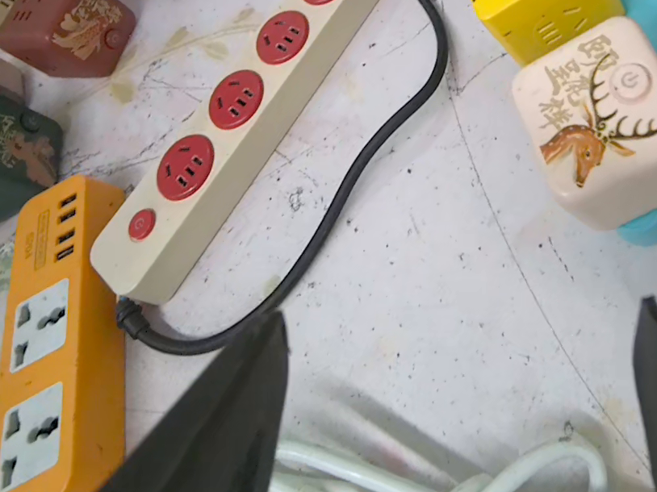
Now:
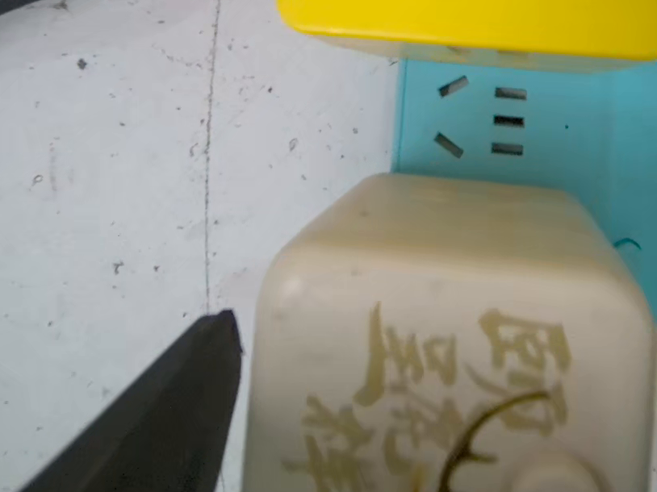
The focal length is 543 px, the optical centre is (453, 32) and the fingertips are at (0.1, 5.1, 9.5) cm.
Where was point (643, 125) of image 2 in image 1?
out of view
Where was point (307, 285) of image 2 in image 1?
[522, 76]
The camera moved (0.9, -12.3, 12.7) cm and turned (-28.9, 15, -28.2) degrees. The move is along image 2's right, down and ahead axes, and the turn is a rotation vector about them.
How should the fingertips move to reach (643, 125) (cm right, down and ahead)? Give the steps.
In image 1: out of view, so can't triangulate
Depth ≈ 12.9 cm
Right of the camera = (x - centre x) * depth / focal length = (643 - 453) * 12.9 / 543 = 4.5 cm
Down from the camera = (y - centre y) * depth / focal length = (125 - 32) * 12.9 / 543 = 2.2 cm
From the fingertips = (right, down, depth) - fingertips = (4.5, 2.2, 12.9) - (0.1, 5.1, 9.5) = (4.4, -2.9, 3.4) cm
If I closed now, would that point be between the fingertips? no
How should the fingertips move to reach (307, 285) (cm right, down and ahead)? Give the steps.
In image 1: (522, 76)
Lens distortion: small
With the camera's turn undone = (522, 76) rotated by (28.9, -15, 28.2) degrees = (422, -209)
Disparity in y = -209 - 285 = -494 px
Pixels from centre = -209 - 32 = -241 px
Depth = (focal length * move down - pixels from centre * move ahead) / disparity = (543 * (-12.3) - (-241) * 12.7) / (-494) = (-6678.9 - (-3060.7)) / (-494) = -3618.2 / (-494) = 7.3 cm
Right of the camera ≈ -2.0 cm
Down from the camera ≈ 3.2 cm
From the fingertips = (right, down, depth) - fingertips = (-2.0, 3.2, 7.3) - (0.1, 5.1, 9.5) = (-2.1, -1.9, -2.2) cm
If I closed now, would that point be between the fingertips? no
